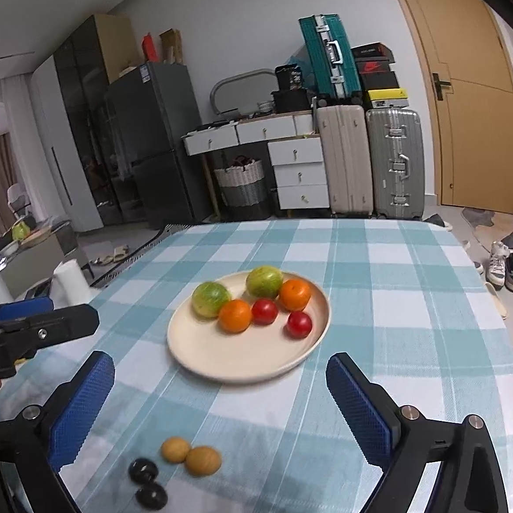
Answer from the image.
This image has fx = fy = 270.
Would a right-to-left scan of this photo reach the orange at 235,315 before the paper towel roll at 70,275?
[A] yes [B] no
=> A
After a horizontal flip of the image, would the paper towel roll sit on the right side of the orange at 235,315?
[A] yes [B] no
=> A
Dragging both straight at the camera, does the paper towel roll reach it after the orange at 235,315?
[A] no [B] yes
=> B
